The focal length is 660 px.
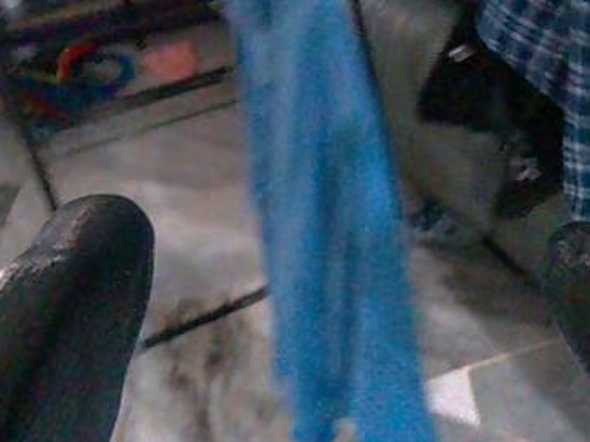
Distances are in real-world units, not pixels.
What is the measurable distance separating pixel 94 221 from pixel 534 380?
99.8 centimetres

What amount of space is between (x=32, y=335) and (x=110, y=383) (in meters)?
0.022

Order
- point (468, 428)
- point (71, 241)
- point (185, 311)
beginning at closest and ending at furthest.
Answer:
point (71, 241)
point (468, 428)
point (185, 311)

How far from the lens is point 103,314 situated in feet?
0.262

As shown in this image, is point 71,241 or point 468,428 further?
point 468,428

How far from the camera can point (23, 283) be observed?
73 millimetres

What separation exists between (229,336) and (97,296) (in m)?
1.012

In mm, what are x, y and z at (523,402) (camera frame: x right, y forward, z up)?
(336, 950, -267)

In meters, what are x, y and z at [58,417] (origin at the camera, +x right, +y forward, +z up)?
(-0.025, 0.069, -0.020)

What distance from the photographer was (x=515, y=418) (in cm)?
93.1

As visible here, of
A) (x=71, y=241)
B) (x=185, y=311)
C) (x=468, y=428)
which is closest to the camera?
(x=71, y=241)

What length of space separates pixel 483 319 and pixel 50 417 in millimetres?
1067

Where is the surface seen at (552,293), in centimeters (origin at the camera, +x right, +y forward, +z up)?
(3.9, 9.9, -1.1)

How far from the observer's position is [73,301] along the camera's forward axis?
0.074m

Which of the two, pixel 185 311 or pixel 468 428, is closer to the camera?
pixel 468 428

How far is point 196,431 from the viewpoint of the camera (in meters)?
0.943

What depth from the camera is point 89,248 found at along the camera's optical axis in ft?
0.269

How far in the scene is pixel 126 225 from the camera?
9.4cm

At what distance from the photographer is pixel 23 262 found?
0.078 m

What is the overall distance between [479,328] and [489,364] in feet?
0.229

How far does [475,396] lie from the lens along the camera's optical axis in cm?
96.1
